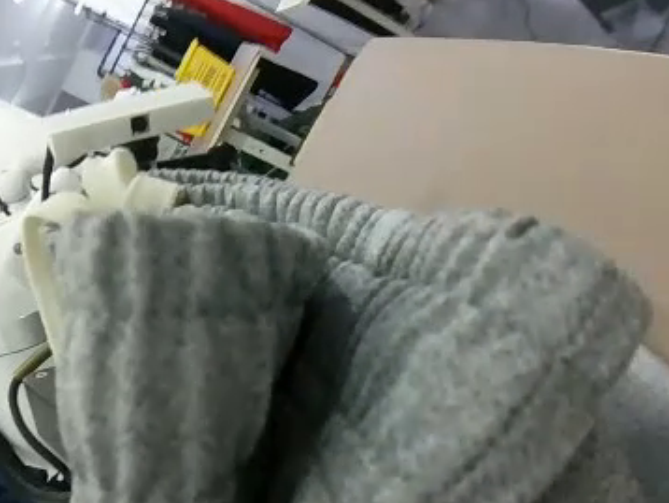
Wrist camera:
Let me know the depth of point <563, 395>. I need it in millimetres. 71 mm
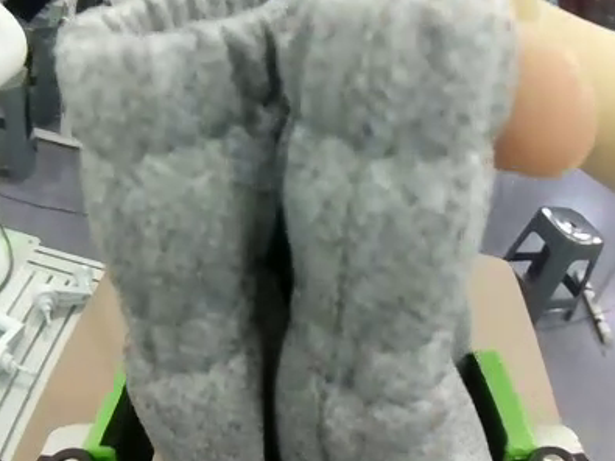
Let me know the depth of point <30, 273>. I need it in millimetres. 812 mm
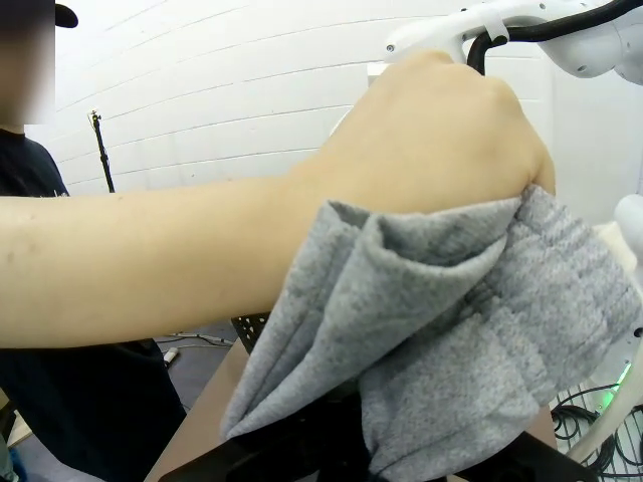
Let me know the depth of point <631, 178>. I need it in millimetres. 1284 mm
